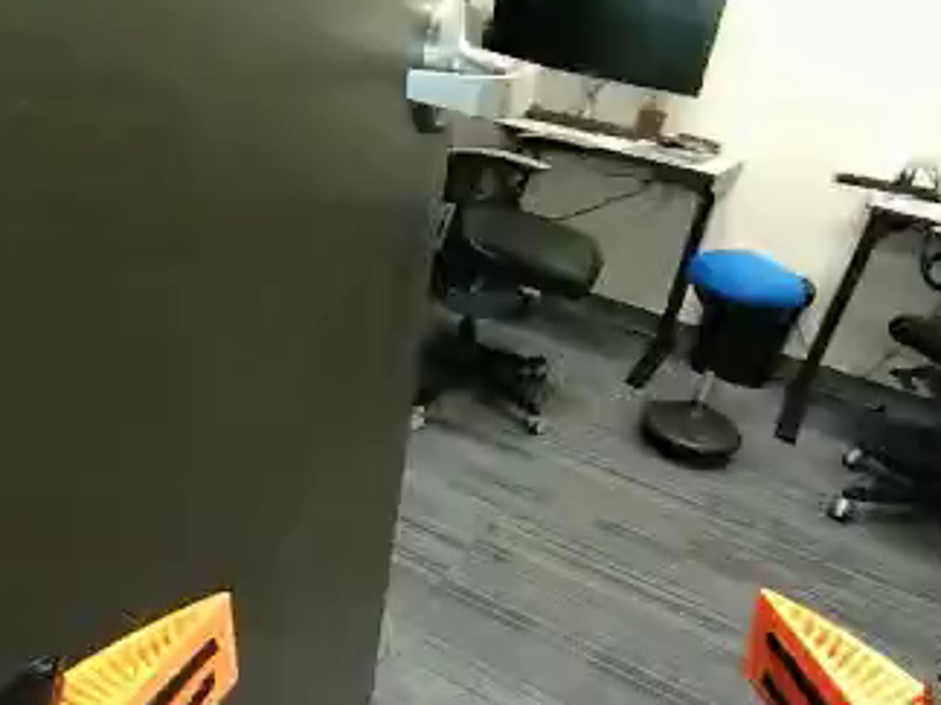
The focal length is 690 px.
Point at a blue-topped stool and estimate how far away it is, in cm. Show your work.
Position in the image: (753, 300)
Endpoints: (667, 453), (763, 257)
Size in pixels = √((763 − 667)² + (453 − 257)²) = 218 px
Physical size ≈ 60.5 cm
Distance from the camera = focal length × physical size ÷ size in pixels = 690 × 60.5 ÷ 218 = 191.5 cm
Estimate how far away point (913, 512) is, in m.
2.100
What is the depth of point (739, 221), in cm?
270.6
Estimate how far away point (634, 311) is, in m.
3.061
